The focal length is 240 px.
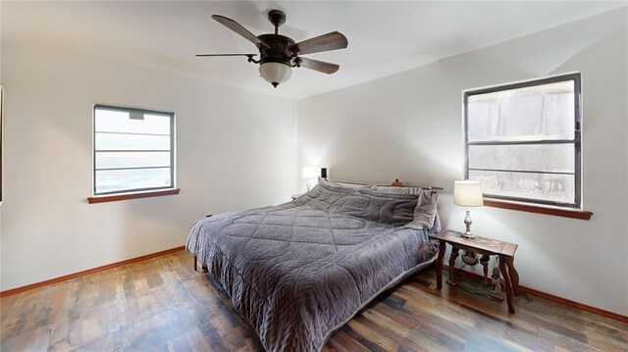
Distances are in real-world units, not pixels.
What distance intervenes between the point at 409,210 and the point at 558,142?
1439mm

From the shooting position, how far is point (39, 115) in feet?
7.91

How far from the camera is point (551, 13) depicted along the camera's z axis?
6.32ft

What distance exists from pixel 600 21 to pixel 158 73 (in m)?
4.50

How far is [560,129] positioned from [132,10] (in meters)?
3.79

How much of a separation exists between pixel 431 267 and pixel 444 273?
0.16 m

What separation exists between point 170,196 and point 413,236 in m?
3.11

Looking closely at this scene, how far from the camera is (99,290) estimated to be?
7.74 ft

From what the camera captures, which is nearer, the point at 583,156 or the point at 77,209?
the point at 583,156

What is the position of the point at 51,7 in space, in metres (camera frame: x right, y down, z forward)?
(-2.02, -1.30, 1.84)

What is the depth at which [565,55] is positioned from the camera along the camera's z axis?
2080 millimetres

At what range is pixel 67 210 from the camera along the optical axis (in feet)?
8.49

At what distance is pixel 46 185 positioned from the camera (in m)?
2.47

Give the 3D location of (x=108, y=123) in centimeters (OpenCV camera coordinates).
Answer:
(-248, -64, 287)

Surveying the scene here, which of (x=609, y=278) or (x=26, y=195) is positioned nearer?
(x=609, y=278)

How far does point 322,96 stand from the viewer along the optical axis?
4.29 meters

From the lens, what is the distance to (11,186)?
230 cm

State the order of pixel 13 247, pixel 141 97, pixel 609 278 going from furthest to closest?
pixel 141 97, pixel 13 247, pixel 609 278

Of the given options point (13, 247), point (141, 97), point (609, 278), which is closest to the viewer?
point (609, 278)

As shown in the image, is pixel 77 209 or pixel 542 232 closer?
pixel 542 232

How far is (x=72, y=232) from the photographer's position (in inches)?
103

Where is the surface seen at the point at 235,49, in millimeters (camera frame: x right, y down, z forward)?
(-829, -1329, 2502)

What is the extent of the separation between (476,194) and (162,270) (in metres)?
3.46
